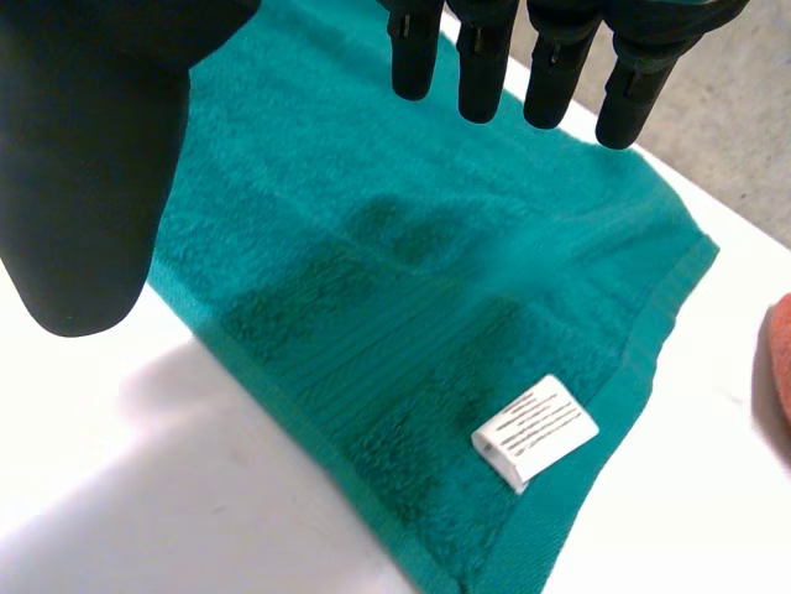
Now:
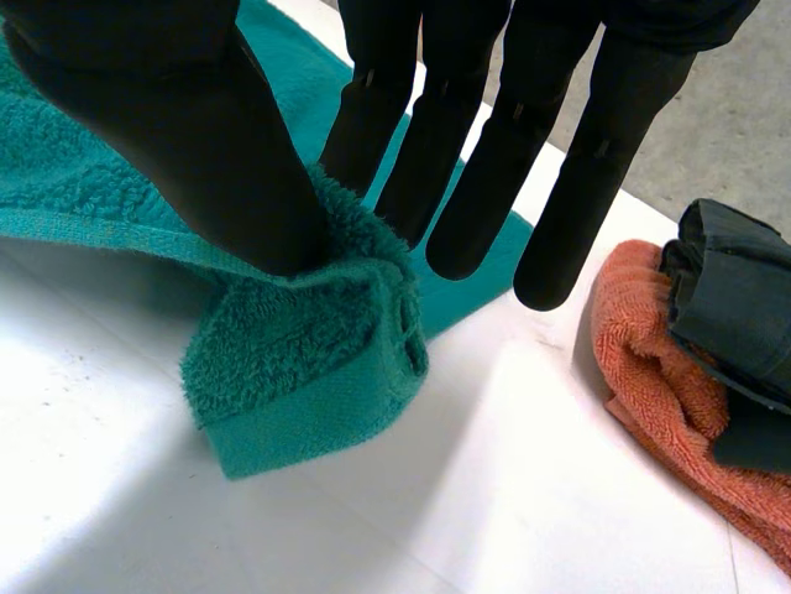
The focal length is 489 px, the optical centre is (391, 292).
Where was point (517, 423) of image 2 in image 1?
[708, 476]
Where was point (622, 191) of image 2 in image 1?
[767, 237]
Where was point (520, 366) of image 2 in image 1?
[703, 414]
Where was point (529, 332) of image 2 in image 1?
[705, 377]
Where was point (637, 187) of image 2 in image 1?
[785, 234]
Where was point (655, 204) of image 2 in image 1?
out of view
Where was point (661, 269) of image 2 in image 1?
out of view
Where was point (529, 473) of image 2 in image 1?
[730, 534]
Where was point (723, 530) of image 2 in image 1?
out of view
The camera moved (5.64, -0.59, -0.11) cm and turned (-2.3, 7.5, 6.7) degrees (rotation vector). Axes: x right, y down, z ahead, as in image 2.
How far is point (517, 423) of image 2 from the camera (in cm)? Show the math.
In image 1: (708, 476)
Lens distortion: small
With the camera's turn undone = (708, 476) rotated by (2.3, -7.5, -6.7) degrees = (637, 410)
Disparity in x = 637 - 517 = 120 px
Pixels from centre = 637 - 391 = 246 px
Depth = (focal length · move right - pixels from centre · move ahead) / disparity = (489 · 5.64 - 246 · (-0.11)) / 120 = (2757.96 - (-27.06)) / 120 = 2785.02 / 120 = 23.2 cm
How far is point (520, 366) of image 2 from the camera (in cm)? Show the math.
In image 1: (703, 414)
Lens distortion: small
With the camera's turn undone = (703, 414) rotated by (2.3, -7.5, -6.7) degrees = (627, 355)
Disparity in x = 627 - 520 = 107 px
Pixels from centre = 627 - 391 = 236 px
Depth = (focal length · move right - pixels from centre · move ahead) / disparity = (489 · 5.64 - 236 · (-0.11)) / 107 = (2757.96 - (-25.96)) / 107 = 2783.92 / 107 = 26.0 cm
